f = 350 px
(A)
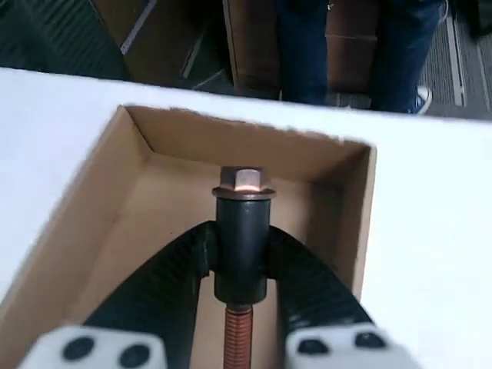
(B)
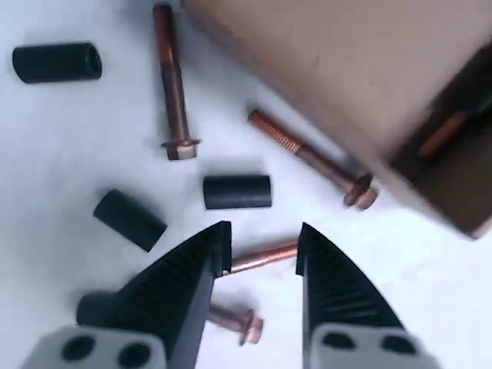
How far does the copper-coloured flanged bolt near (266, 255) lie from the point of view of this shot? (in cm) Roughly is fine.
About 18 centimetres.
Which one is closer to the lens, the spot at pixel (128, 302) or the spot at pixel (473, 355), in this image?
The spot at pixel (128, 302).
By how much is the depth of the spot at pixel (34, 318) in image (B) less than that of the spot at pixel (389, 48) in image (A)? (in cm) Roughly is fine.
67 centimetres.
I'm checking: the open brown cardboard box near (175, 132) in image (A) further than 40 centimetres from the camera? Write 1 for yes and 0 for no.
0
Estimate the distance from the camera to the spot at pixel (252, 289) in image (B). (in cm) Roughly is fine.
About 19 centimetres.
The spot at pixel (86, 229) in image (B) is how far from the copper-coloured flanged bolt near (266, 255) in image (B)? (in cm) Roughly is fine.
About 10 centimetres.
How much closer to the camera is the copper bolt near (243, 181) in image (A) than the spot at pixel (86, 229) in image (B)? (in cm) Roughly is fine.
6 centimetres.
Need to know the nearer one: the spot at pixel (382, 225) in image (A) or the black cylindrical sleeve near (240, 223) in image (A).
The black cylindrical sleeve near (240, 223) in image (A).
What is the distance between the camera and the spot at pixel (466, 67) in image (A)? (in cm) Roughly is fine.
About 118 centimetres.
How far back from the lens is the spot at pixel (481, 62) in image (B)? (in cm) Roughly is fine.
About 17 centimetres.
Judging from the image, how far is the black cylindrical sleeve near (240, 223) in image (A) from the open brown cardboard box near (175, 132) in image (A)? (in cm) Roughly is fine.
About 12 centimetres.
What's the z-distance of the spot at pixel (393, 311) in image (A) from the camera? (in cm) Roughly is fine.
About 19 centimetres.
